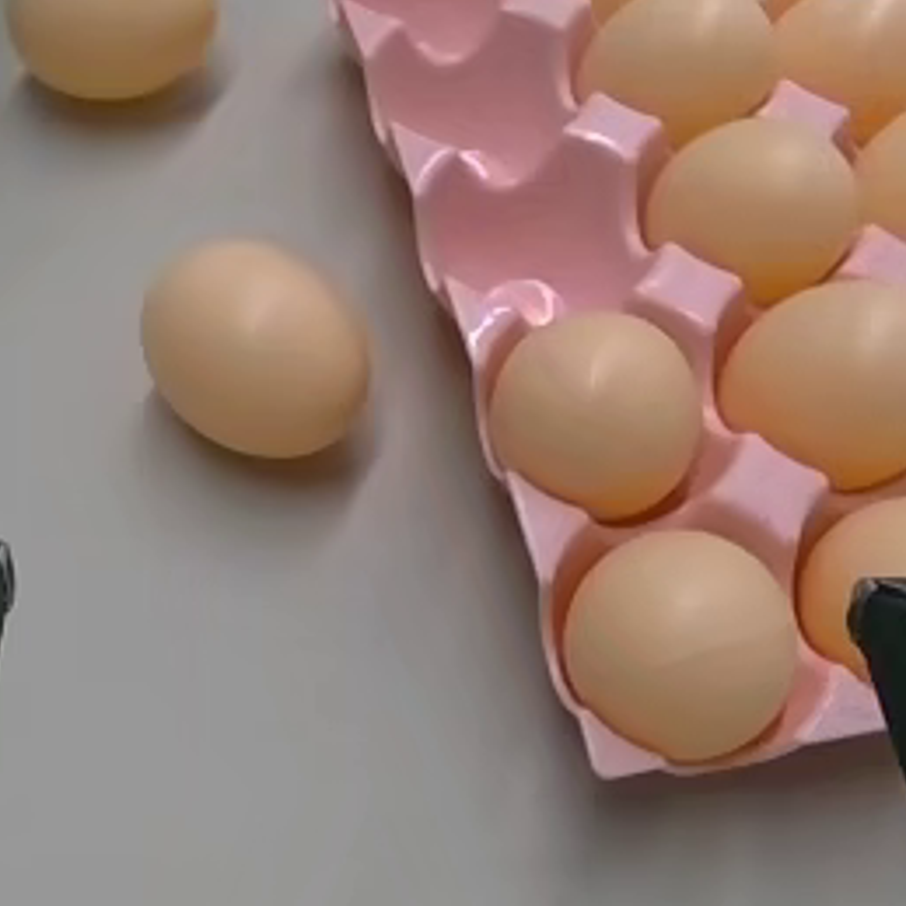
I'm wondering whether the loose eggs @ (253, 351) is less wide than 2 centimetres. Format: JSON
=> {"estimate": false}
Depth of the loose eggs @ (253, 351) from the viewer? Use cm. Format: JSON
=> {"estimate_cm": 26}
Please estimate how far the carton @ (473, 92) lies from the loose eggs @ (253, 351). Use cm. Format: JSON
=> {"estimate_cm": 11}
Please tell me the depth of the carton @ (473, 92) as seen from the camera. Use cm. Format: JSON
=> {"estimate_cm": 32}
